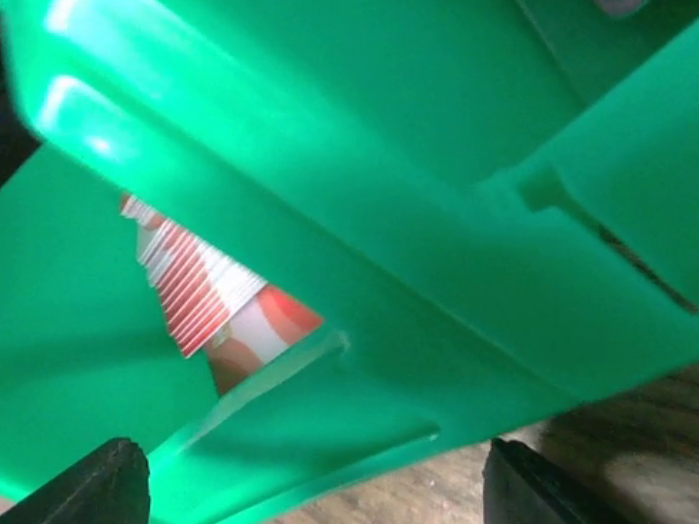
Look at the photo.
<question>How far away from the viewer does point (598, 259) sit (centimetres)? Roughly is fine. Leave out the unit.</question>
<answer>6</answer>
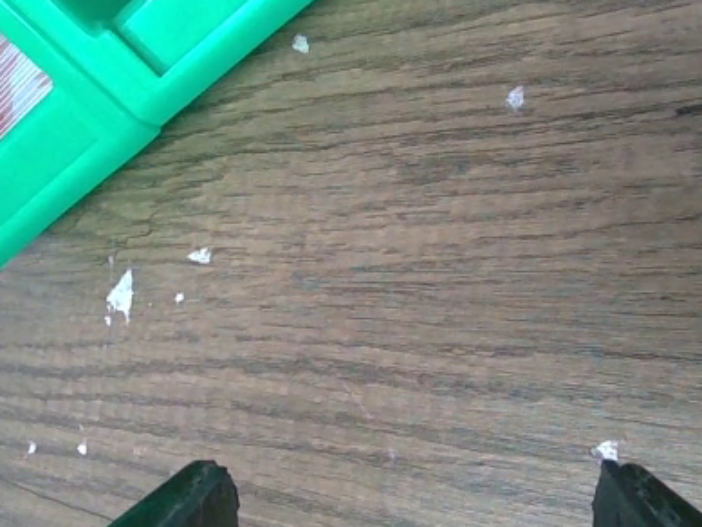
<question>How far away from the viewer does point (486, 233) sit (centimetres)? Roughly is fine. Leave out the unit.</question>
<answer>17</answer>
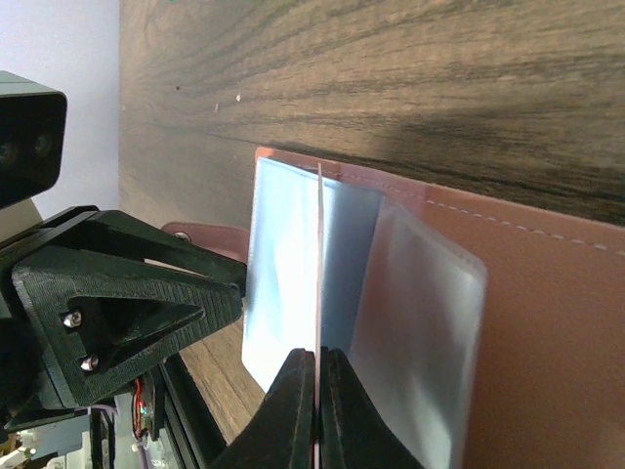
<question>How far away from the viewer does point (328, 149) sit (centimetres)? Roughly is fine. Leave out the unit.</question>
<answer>13</answer>
